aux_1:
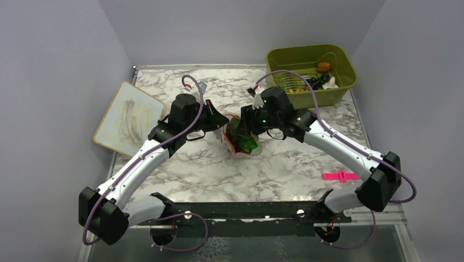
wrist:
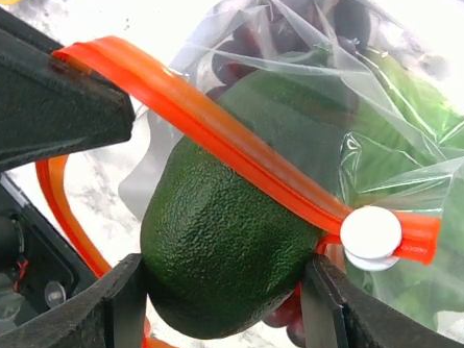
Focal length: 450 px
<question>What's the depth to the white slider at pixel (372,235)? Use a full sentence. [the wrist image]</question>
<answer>The scene depth at the white slider at pixel (372,235) is 12.3 cm.</answer>
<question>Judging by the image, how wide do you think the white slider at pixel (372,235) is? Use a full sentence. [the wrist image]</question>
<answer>Width-wise, the white slider at pixel (372,235) comes in at 1.6 cm.</answer>
